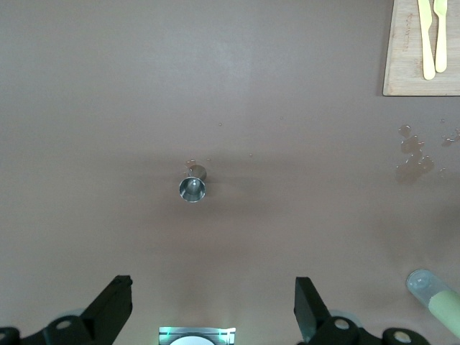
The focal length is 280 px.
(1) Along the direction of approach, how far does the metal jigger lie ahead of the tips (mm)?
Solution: 389
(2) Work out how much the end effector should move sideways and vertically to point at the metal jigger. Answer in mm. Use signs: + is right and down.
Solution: [-69, -5]
